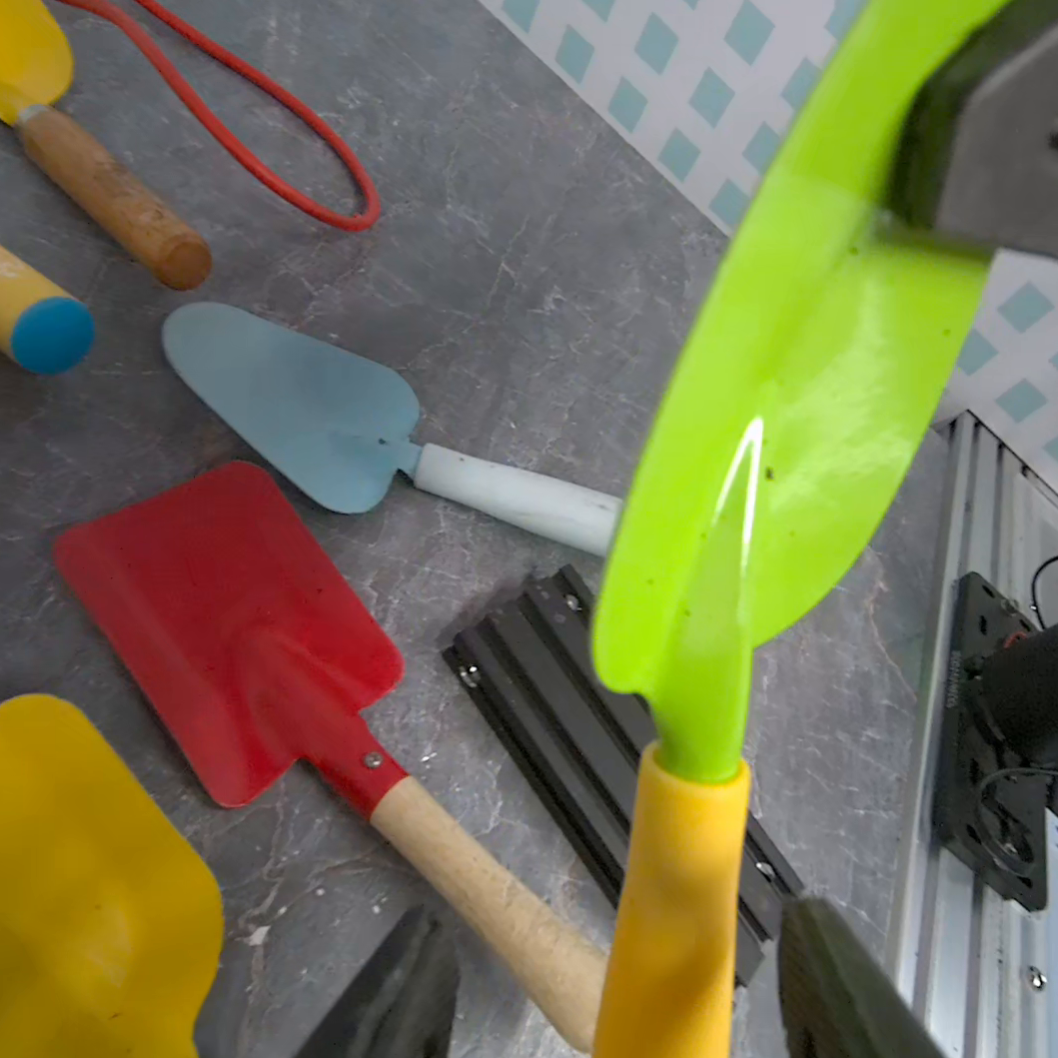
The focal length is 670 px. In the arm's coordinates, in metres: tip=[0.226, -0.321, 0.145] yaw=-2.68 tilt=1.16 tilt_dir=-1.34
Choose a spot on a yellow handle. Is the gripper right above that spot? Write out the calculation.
Yellow handle: at (665, 970)
Going straight down, the gripper lands at: (606, 943)
Gap right in the picture ≈ 0.009 m
Gap up in the picture ≈ -0.003 m
Picture right, in the arm's axes = (cos(yaw), sin(yaw)) = (cos(-2.68), sin(-2.68)) = (-0.895, -0.445)
Picture up, in the arm's axes = (-sin(yaw), cos(yaw)) = (0.445, -0.895)
Move = gap right * picture right + gap up * picture up = 0.009 * (-0.895, -0.445) + (-0.003) * (0.445, -0.895) = (-0.009, -0.001) m
Target = tip + move = (0.226, -0.321) + (-0.009, -0.001) = (0.217, -0.322) m
Distance to move = sqrt((-0.009)^2 + (-0.001)^2) = 0.009 m
Lined up (within 0.02 m)? 0.009 < 0.02, so yes
